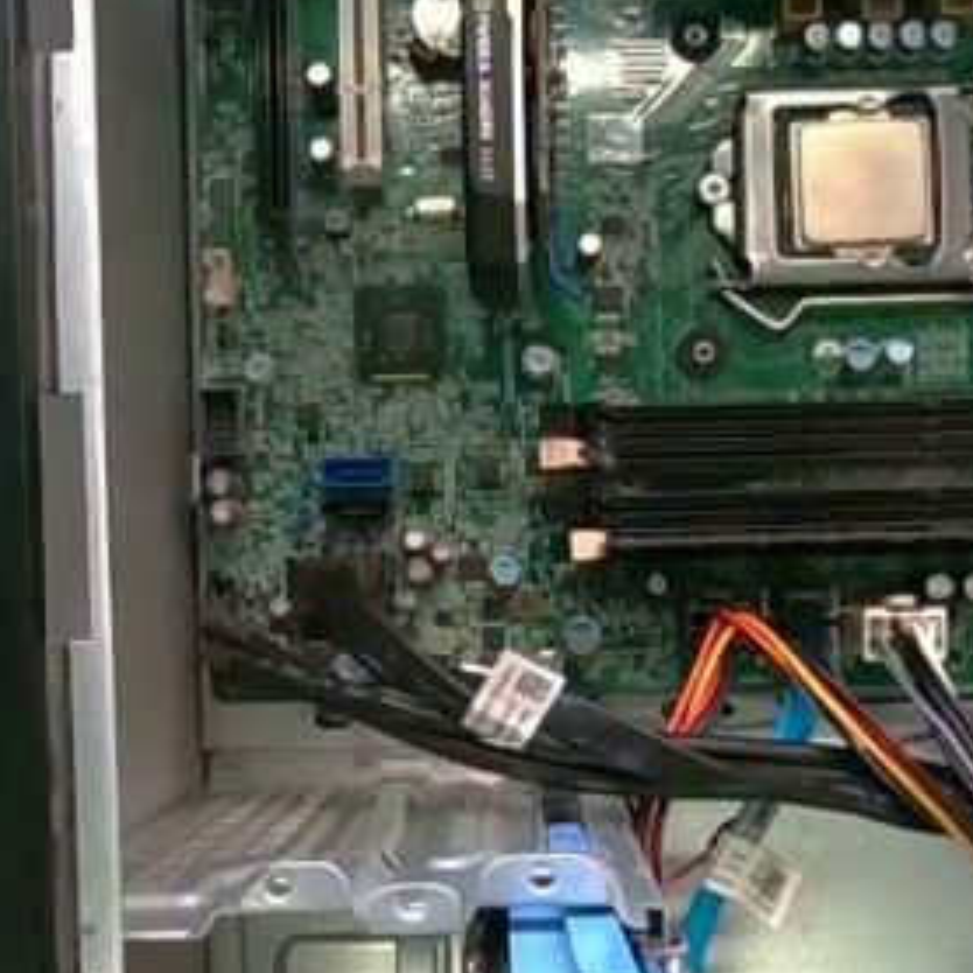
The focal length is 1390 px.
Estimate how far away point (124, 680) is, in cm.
26.8
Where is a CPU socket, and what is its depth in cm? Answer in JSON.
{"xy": [848, 194], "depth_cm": 32.1}
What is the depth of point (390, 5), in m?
0.321
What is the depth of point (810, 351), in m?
0.324
